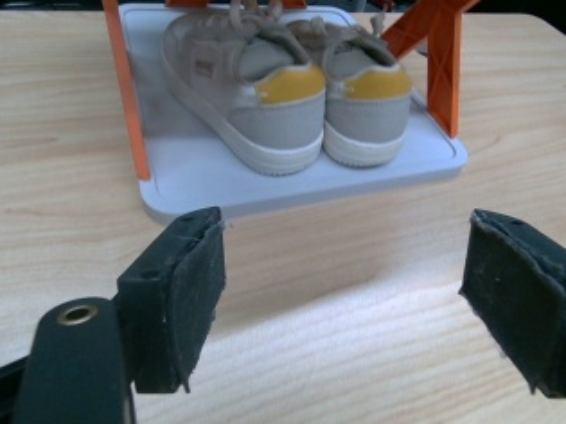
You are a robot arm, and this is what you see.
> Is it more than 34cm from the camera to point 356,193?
No
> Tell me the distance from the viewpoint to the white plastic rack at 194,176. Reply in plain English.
Somewhere near 25.1cm.
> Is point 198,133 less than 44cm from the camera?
Yes
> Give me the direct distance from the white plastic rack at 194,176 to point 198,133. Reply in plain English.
That's roughly 4.2cm.
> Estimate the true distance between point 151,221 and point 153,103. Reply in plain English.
I get 10.4cm.
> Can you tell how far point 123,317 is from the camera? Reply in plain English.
The depth is 7.1cm.
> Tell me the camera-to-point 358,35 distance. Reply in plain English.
Somewhere near 25.1cm.
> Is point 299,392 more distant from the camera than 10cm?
Yes
